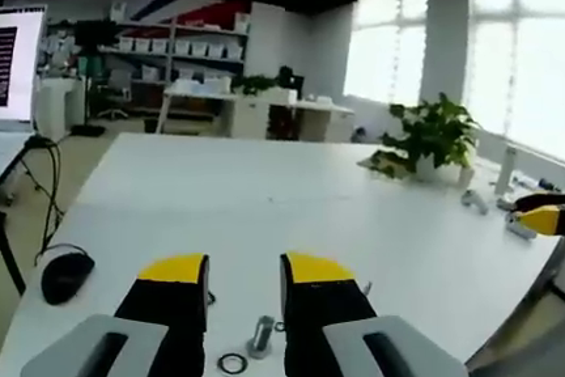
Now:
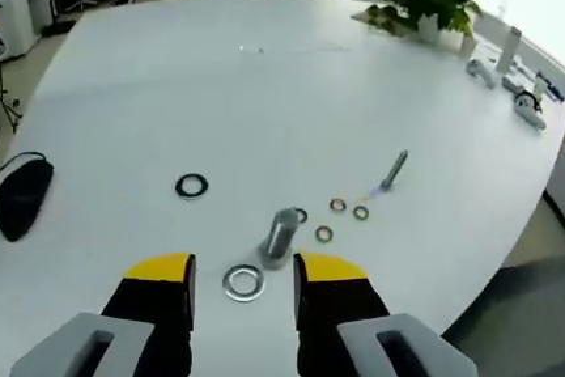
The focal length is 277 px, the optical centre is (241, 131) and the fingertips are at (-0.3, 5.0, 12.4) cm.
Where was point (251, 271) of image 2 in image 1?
[239, 358]
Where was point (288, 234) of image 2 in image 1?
[268, 332]
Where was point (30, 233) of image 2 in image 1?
[68, 304]
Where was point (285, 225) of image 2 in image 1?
[266, 326]
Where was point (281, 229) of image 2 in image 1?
[263, 329]
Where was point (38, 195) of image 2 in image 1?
[79, 279]
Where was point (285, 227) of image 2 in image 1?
[266, 327]
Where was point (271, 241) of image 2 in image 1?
[256, 338]
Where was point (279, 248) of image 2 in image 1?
[261, 343]
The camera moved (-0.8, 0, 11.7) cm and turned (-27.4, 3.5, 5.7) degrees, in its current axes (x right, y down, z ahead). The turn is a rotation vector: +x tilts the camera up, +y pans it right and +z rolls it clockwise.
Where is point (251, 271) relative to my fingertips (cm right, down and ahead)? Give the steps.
Same point in image 1: (239, 358)
Lens distortion: too large to triangulate
Depth by eye ≈ 22.5 cm
Right of the camera ≈ 0.9 cm
Down from the camera ≈ 12.4 cm
Offset = (right, down, depth) - fingertips = (0.9, 12.4, 22.5) - (-0.3, 5.0, 12.4) = (1.2, 7.4, 10.1) cm
If I closed now, would that point be between the fingertips? no
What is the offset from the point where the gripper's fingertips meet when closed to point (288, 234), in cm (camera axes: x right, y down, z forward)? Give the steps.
Same point in image 1: (268, 332)
Lens distortion: too large to triangulate
Depth by eye ≈ 20.0 cm
Right of the camera ≈ 3.6 cm
Down from the camera ≈ 7.9 cm
Offset = (right, down, depth) - fingertips = (3.6, 7.9, 20.0) - (-0.3, 5.0, 12.4) = (3.9, 2.9, 7.6) cm
If I closed now, would that point be between the fingertips? no
